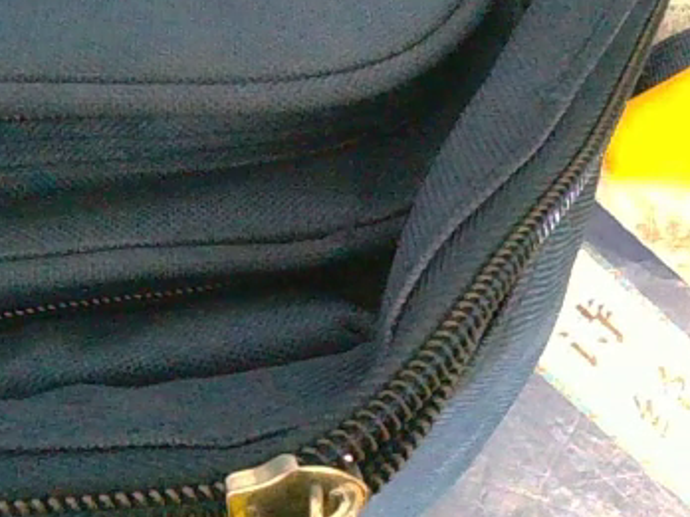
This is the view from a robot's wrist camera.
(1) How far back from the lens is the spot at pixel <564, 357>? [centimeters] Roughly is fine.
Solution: Estimated at 23 centimeters.
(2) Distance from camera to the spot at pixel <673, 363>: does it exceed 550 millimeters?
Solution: no
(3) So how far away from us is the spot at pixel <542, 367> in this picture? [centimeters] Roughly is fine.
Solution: Approximately 22 centimeters.
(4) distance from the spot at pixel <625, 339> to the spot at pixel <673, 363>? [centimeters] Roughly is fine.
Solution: ~2 centimeters
